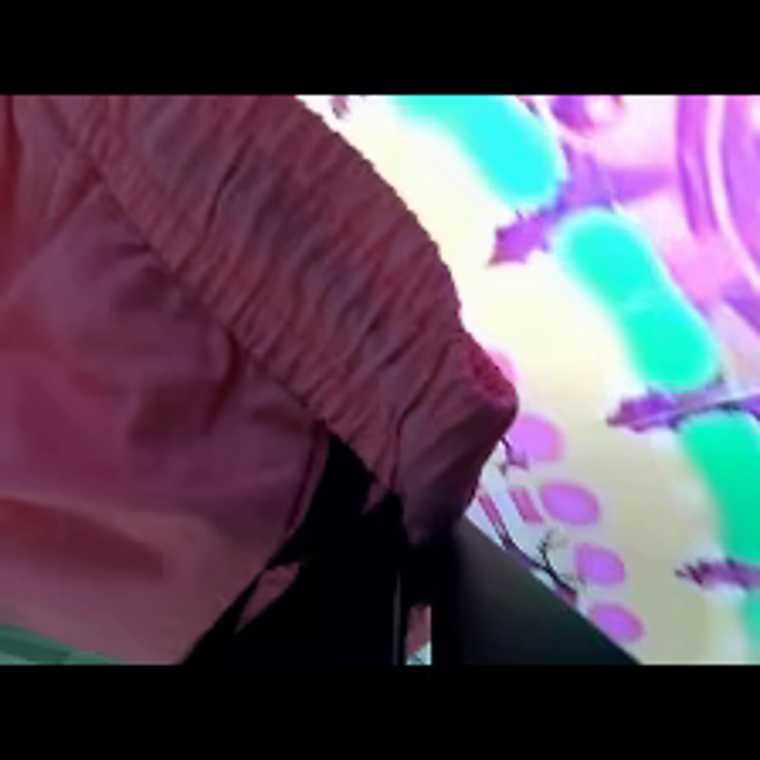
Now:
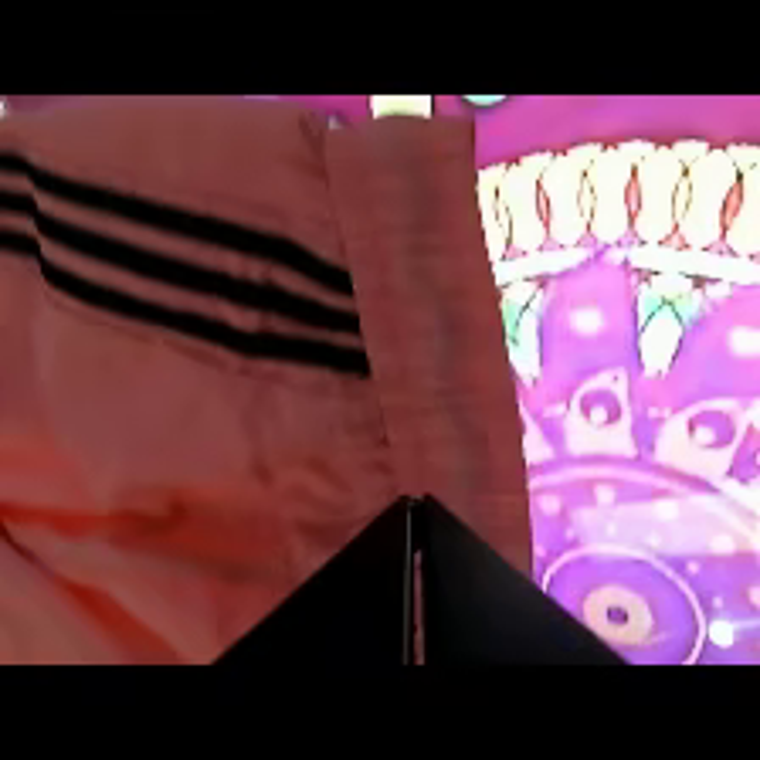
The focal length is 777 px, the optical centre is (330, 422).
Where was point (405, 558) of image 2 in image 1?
on the gripper
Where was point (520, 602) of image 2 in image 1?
on the gripper
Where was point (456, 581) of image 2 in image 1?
on the gripper
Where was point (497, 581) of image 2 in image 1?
on the gripper
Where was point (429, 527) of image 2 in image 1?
on the gripper
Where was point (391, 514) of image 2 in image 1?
on the gripper
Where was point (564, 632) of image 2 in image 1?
on the gripper
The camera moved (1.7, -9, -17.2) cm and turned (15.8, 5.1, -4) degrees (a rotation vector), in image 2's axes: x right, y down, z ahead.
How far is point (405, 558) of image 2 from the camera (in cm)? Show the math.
Same point in image 1: it moves with the camera, so can't triangulate
Estimated depth ≈ 13.4 cm
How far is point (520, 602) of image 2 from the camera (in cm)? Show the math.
Same point in image 1: it moves with the camera, so can't triangulate
Estimated depth ≈ 11.6 cm
